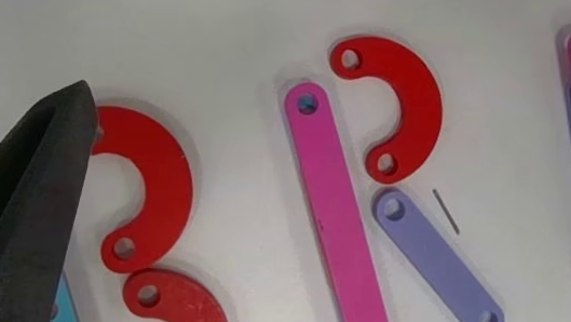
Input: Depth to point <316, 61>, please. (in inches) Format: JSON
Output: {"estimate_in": 12.5}
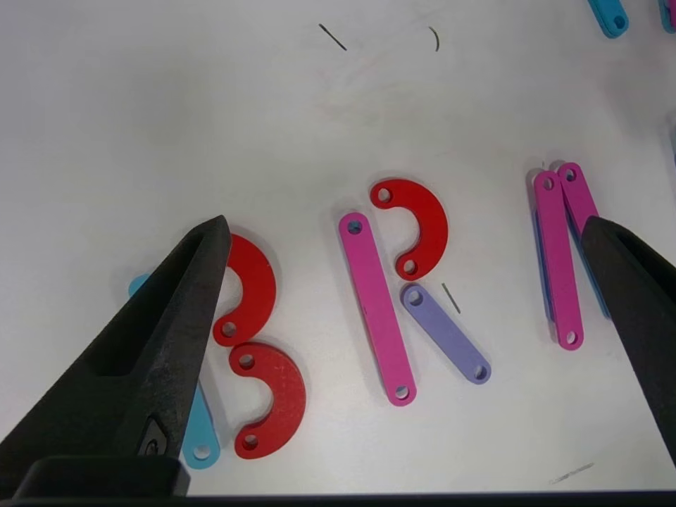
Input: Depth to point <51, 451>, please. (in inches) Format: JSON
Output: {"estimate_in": 2.6}
